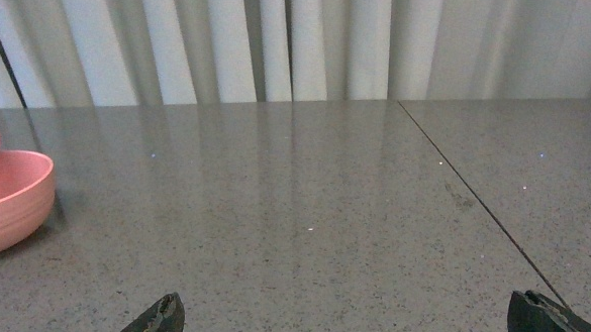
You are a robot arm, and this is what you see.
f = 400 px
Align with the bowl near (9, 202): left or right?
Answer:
Left
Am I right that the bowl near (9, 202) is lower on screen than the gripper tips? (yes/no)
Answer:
No
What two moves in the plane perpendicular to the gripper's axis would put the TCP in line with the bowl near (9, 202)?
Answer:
0.223 meters left, 0.070 meters down
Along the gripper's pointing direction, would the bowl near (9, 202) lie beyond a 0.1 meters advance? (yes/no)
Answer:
Yes
